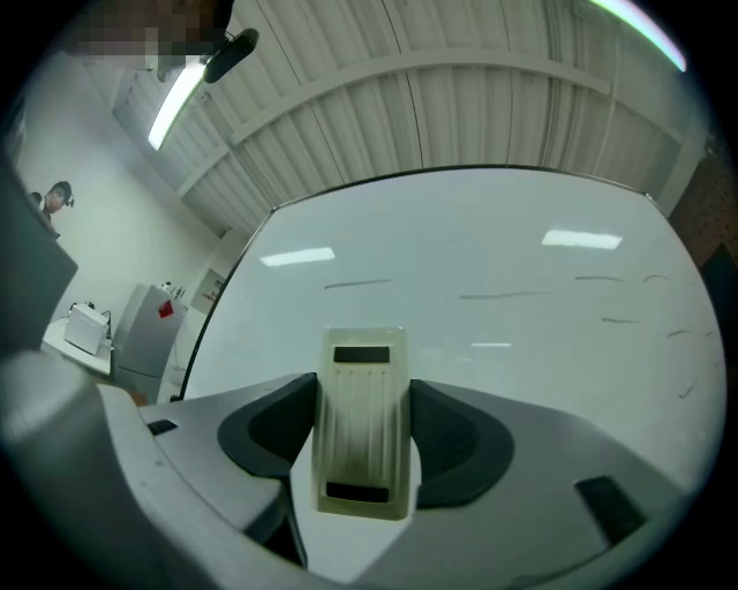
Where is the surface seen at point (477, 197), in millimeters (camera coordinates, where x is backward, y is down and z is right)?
(-242, -160, 181)

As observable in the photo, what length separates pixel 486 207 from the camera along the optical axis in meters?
0.23

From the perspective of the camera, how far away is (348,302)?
0.21 meters

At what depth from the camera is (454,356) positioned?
0.15m

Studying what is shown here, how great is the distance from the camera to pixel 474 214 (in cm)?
22.5

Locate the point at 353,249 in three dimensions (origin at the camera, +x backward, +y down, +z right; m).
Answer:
(-0.257, -0.067, -0.024)

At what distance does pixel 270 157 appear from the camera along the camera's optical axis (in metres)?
1.28

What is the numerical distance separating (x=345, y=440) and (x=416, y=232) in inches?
9.69

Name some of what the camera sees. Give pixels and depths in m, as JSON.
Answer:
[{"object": "eraser", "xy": [363, 417], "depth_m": 0.080}]

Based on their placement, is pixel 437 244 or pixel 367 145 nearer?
pixel 437 244

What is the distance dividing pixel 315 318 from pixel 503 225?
287mm

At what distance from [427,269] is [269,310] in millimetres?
235

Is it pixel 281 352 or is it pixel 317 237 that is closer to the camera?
pixel 281 352

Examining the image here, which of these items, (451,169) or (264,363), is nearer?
(264,363)

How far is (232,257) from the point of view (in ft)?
7.09

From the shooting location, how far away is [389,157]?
1.22 meters

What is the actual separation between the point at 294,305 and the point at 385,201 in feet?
0.80

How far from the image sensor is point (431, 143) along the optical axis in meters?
1.06
